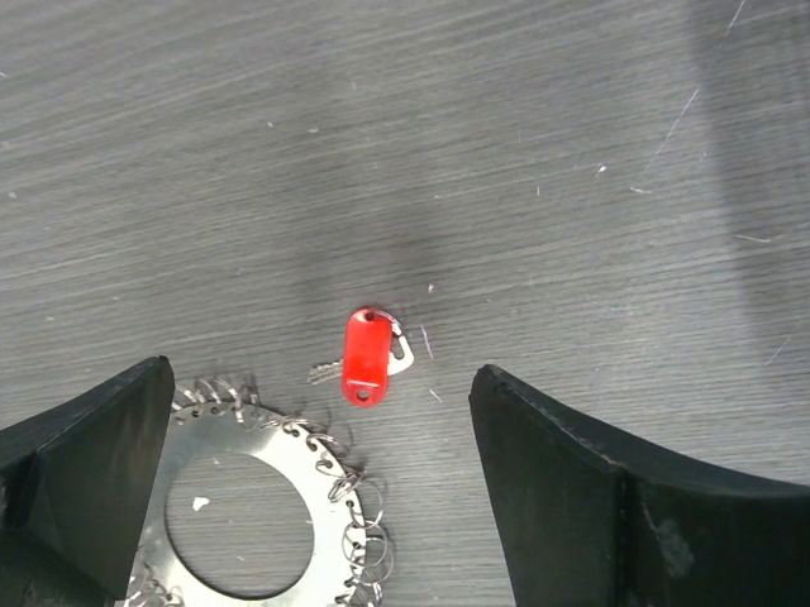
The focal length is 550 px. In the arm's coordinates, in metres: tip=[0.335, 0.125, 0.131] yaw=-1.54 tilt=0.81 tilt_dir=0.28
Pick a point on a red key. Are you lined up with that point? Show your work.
Red key: pixel (322, 369)
Spot straight below the gripper: (381, 328)
Error right in the picture ~ -0.030 m
Error up in the picture ~ -0.022 m
Picture right, in the arm's axes = (cos(yaw), sin(yaw)) = (cos(-1.54), sin(-1.54)) = (0.031, -1.000)
Picture up, in the arm's axes = (-sin(yaw), cos(yaw)) = (1.000, 0.031)
Move = error right * picture right + error up * picture up = -0.030 * (0.031, -1.000) + (-0.022) * (1.000, 0.031) = (-0.023, 0.029) m
New position = tip + move = (0.335, 0.125) + (-0.023, 0.029) = (0.312, 0.154) m
Length of the move = sqrt((-0.023)**2 + 0.029**2) = 0.037 m
Lined up (within 0.02 m)? 0.037 >= 0.02, so no
